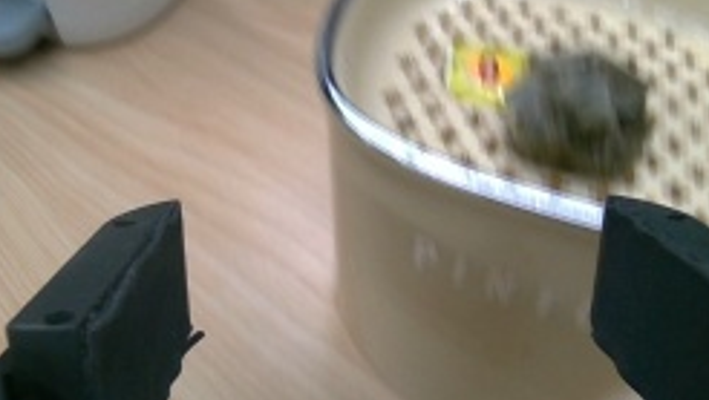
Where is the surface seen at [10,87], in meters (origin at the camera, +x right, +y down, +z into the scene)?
(-0.187, -0.061, 0.333)

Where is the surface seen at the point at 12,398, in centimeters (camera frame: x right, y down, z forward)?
(-3.4, 2.0, 6.2)

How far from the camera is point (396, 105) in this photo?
188mm

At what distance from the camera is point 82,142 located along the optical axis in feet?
1.020

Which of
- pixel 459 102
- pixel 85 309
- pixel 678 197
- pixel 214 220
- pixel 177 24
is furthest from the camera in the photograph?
pixel 177 24

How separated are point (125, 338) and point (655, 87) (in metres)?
0.183

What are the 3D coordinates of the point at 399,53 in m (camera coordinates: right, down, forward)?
(0.014, -0.048, 0.203)

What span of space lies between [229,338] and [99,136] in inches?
5.32

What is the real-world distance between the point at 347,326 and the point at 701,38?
164 mm

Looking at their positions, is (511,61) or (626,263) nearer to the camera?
(626,263)

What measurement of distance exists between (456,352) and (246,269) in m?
0.110

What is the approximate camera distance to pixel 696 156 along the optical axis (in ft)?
0.587

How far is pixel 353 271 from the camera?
207 millimetres

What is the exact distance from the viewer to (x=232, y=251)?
0.901ft

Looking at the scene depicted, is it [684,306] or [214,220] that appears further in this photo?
[214,220]

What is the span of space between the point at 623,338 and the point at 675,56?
0.514 feet

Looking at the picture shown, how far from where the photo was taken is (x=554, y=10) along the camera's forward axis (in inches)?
8.77

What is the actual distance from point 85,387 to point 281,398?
0.182m

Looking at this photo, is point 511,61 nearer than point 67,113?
Yes

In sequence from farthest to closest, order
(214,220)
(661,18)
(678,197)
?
(214,220) > (661,18) > (678,197)

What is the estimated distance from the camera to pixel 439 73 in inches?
7.73

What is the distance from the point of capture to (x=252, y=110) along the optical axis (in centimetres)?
33.3

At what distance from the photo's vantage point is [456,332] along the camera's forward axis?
0.606ft
